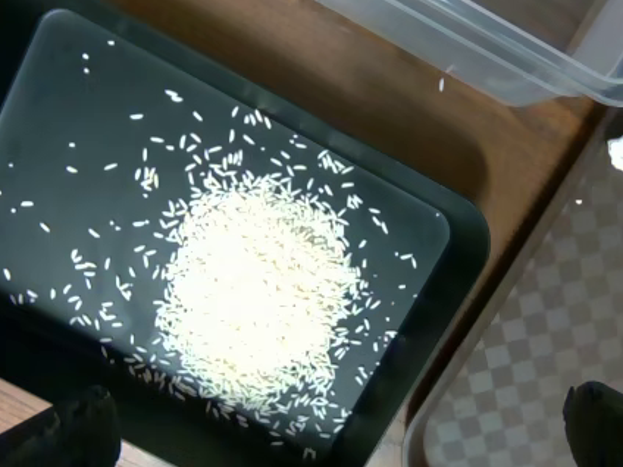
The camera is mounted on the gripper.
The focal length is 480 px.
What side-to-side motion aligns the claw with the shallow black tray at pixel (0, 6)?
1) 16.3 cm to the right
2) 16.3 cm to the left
2
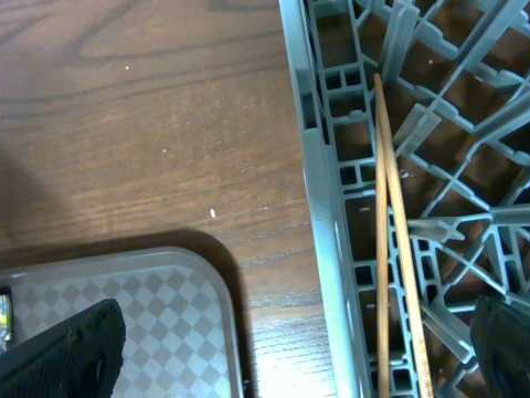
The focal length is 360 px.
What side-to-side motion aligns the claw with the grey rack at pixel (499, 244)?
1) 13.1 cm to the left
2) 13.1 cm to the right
2
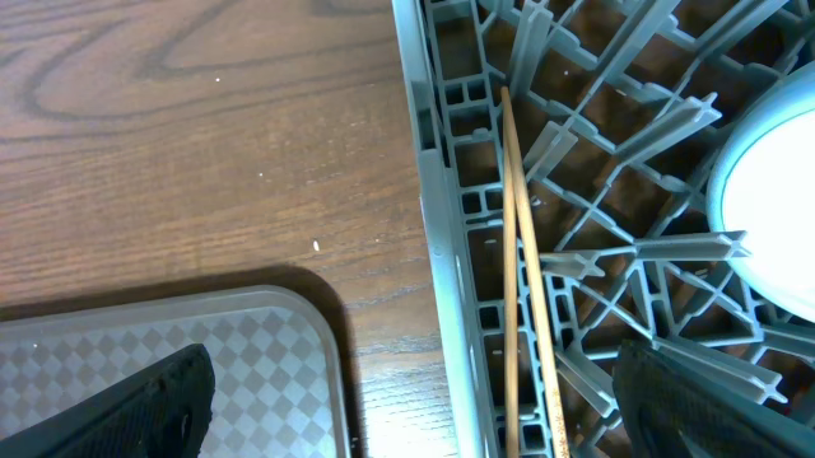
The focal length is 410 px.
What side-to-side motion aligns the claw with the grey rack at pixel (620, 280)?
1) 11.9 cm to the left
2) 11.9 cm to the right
2
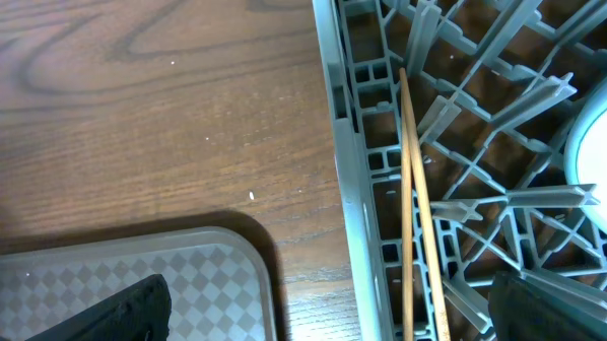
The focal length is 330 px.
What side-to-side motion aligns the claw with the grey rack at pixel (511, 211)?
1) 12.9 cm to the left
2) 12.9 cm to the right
2
